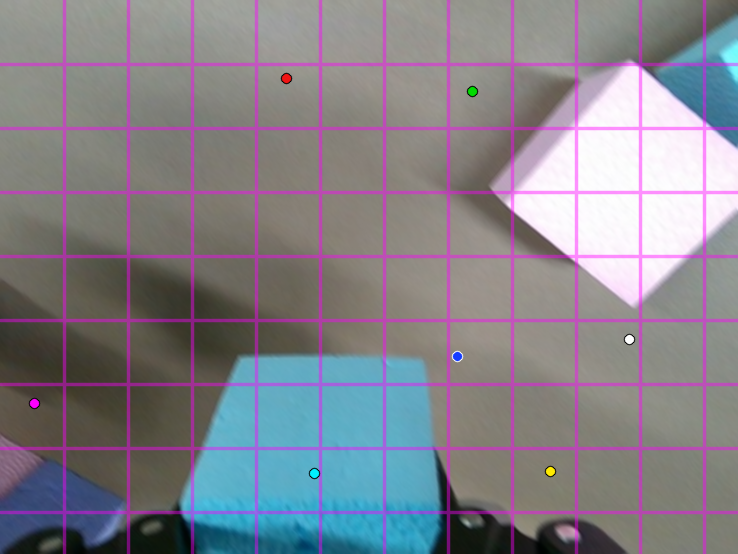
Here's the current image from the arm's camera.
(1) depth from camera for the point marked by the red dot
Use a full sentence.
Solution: From the viewpoint of this photo, the point marked by the red dot is 0.239 m away.
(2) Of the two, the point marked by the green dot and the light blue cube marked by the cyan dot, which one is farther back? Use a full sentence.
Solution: Depth comparison of the point marked by the green dot and the light blue cube marked by the cyan dot: the farther is the point marked by the green dot.
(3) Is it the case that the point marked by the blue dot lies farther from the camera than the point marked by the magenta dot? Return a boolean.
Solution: False
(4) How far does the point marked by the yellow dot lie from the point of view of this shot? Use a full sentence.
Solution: The distance from the camera to the point marked by the yellow dot is 0.275 m.
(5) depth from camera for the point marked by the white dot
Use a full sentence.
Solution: The camera sees the point marked by the white dot at a depth of 0.250 m.
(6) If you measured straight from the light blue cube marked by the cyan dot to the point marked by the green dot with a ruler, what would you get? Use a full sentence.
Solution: Taking depth into account, the light blue cube marked by the cyan dot and the point marked by the green dot are 0.179 m apart.
